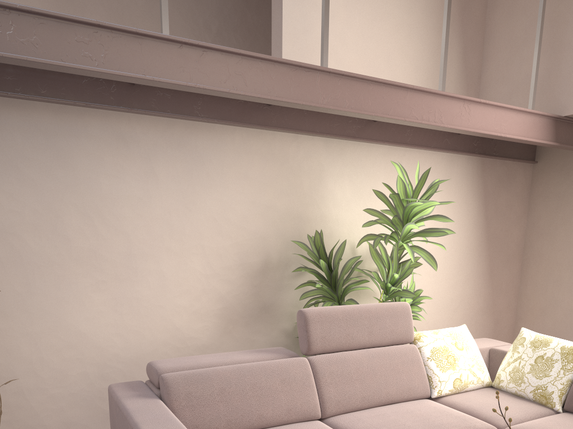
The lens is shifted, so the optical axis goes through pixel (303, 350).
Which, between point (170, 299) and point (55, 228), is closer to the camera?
point (55, 228)

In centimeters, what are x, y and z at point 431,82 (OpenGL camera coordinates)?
(104, 216, -411)

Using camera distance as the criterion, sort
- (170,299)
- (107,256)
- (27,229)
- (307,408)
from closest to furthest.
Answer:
(307,408) → (27,229) → (107,256) → (170,299)

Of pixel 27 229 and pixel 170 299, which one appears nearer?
pixel 27 229

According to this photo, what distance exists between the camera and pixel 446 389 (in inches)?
122

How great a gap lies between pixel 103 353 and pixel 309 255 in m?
1.53

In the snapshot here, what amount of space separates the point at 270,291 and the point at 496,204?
7.84 ft

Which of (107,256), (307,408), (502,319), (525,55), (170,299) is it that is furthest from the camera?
(502,319)

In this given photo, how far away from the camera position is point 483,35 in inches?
168

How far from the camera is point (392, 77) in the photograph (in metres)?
3.92

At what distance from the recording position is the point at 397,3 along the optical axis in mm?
3807

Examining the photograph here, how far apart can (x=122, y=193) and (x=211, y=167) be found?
1.95 feet

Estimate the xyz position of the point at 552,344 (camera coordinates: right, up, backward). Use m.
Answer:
(1.51, 0.03, -3.08)

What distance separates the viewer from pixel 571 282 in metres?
4.54

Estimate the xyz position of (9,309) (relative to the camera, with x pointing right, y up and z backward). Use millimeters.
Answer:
(-1663, 230, -2871)

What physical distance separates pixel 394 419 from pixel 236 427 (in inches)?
33.1

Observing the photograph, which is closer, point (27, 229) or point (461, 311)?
point (27, 229)

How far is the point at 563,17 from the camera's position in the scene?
3682mm

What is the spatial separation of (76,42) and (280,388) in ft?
5.91

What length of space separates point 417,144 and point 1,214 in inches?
117

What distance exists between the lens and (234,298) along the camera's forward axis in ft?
11.6

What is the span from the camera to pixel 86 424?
3.21m

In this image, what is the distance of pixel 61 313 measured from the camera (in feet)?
9.87
